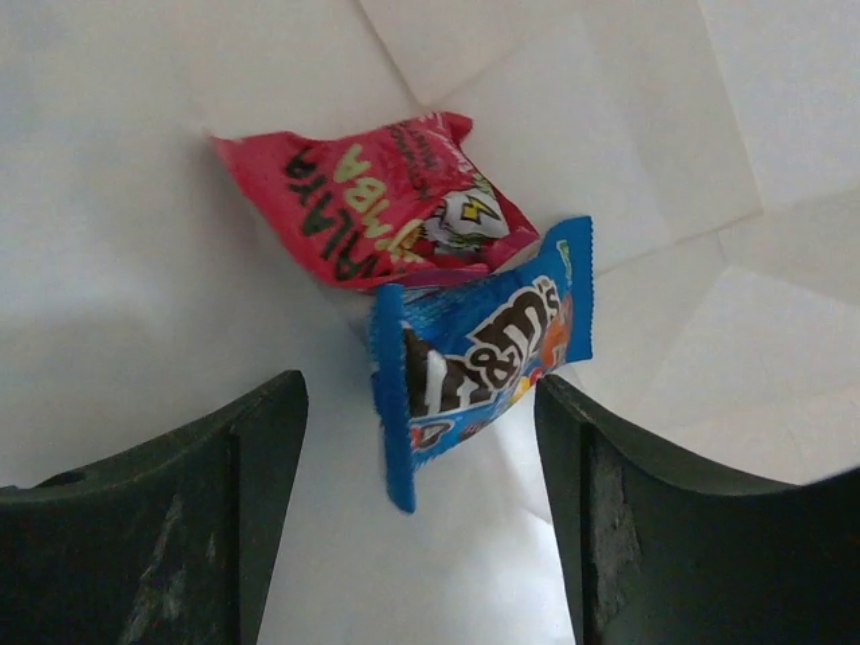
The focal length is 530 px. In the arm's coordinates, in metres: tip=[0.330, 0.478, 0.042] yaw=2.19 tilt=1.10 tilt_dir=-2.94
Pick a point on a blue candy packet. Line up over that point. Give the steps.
Blue candy packet: at (477, 356)
Spot straight below the gripper: (429, 378)
Gap right in the image ~ 0.015 m
Gap up in the image ~ 0.006 m
Image right, in the arm's axes = (cos(yaw), sin(yaw)) = (cos(2.19), sin(2.19)) = (-0.580, 0.814)
Image up, in the arm's axes = (-sin(yaw), cos(yaw)) = (-0.814, -0.580)
Move = gap right * image right + gap up * image up = 0.015 * (-0.580, 0.814) + 0.006 * (-0.814, -0.580) = (-0.014, 0.009) m
New position = tip + move = (0.330, 0.478) + (-0.014, 0.009) = (0.316, 0.487) m
Distance to move = sqrt((-0.014)**2 + 0.009**2) = 0.017 m
Lined up already (within 0.02 m)? 0.017 < 0.02, so yes
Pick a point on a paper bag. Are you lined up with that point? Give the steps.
Paper bag: at (135, 269)
Spot straight below the gripper: (429, 378)
Gap right in the image ~ -0.070 m
Gap up in the image ~ 0.027 m
Image right, in the arm's axes = (cos(yaw), sin(yaw)) = (cos(2.19), sin(2.19)) = (-0.580, 0.814)
Image up, in the arm's axes = (-sin(yaw), cos(yaw)) = (-0.814, -0.580)
Move = gap right * image right + gap up * image up = -0.070 * (-0.580, 0.814) + 0.027 * (-0.814, -0.580) = (0.019, -0.073) m
New position = tip + move = (0.330, 0.478) + (0.019, -0.073) = (0.349, 0.405) m
Distance to move = sqrt(0.019**2 + (-0.073)**2) = 0.075 m
Lined up (within 0.02 m)? 0.075 >= 0.02, so no
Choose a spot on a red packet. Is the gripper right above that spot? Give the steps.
Red packet: at (370, 202)
Spot straight below the gripper: (429, 378)
Gap right in the image ~ -0.012 m
Gap up in the image ~ 0.052 m
Image right, in the arm's axes = (cos(yaw), sin(yaw)) = (cos(2.19), sin(2.19)) = (-0.580, 0.814)
Image up, in the arm's axes = (-sin(yaw), cos(yaw)) = (-0.814, -0.580)
Move = gap right * image right + gap up * image up = -0.012 * (-0.580, 0.814) + 0.052 * (-0.814, -0.580) = (-0.035, -0.040) m
New position = tip + move = (0.330, 0.478) + (-0.035, -0.040) = (0.295, 0.438) m
Distance to move = sqrt((-0.035)**2 + (-0.040)**2) = 0.053 m
Lined up (within 0.02 m)? 0.053 >= 0.02, so no
